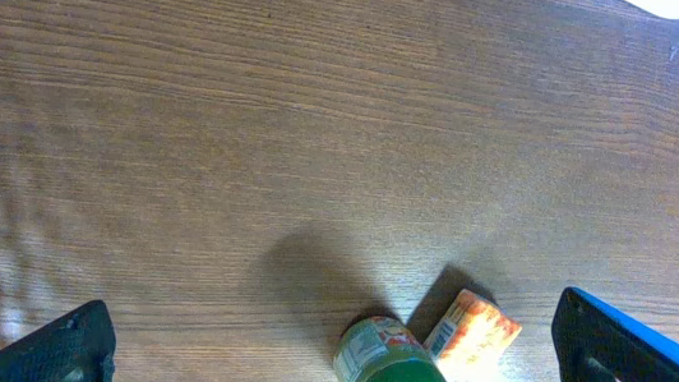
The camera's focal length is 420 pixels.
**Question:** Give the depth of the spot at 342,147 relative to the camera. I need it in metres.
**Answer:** 0.298 metres.

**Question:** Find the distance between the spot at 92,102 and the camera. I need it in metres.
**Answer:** The depth is 0.252 metres.

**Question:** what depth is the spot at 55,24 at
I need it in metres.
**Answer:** It's about 0.238 metres away.

